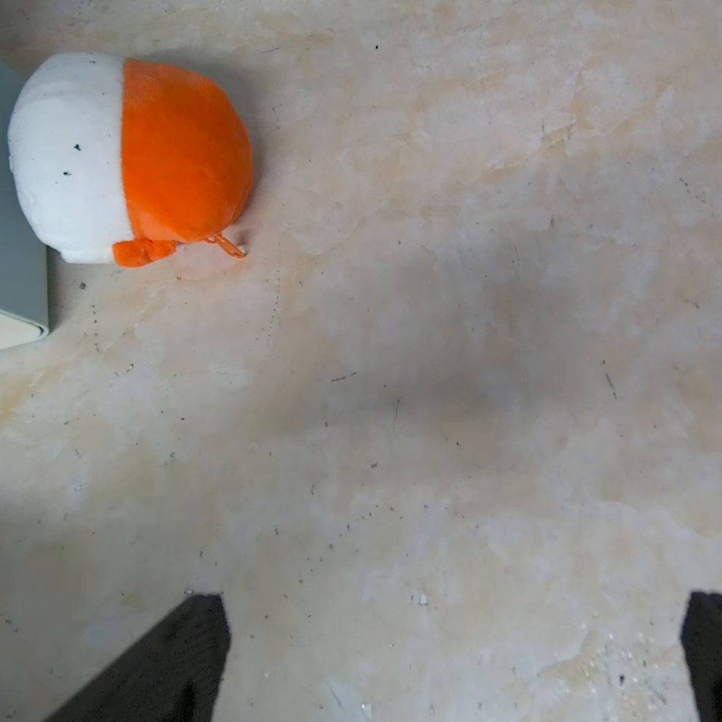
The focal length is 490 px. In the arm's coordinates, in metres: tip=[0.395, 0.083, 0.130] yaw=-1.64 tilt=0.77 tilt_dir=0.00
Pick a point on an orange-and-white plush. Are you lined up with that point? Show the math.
Orange-and-white plush: pixel (125, 134)
Going straight down, the gripper lands at: (452, 565)
Offset right in the picture ~ -0.131 m
Offset up in the picture ~ 0.155 m
Picture right, in the arm's axes = (cos(yaw), sin(yaw)) = (cos(-1.64), sin(-1.64)) = (-0.069, -0.998)
Picture up, in the arm's axes = (-sin(yaw), cos(yaw)) = (0.998, -0.069)
Move = offset right * picture right + offset up * picture up = -0.131 * (-0.069, -0.998) + 0.155 * (0.998, -0.069) = (0.164, 0.120) m
Target = tip + move = (0.395, 0.083) + (0.164, 0.120) = (0.559, 0.203) m
Length of the move = sqrt(0.164**2 + 0.120**2) = 0.203 m
Lined up (within 0.02 m)? 0.203 >= 0.02, so no
